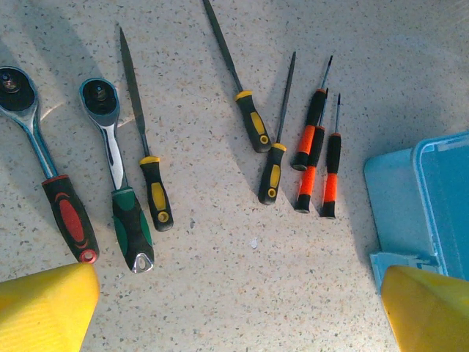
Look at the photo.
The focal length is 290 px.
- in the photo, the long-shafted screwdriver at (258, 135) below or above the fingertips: above
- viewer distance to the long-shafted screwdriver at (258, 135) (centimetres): 27
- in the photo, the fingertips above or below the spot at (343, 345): above
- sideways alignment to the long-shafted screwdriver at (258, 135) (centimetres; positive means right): 2
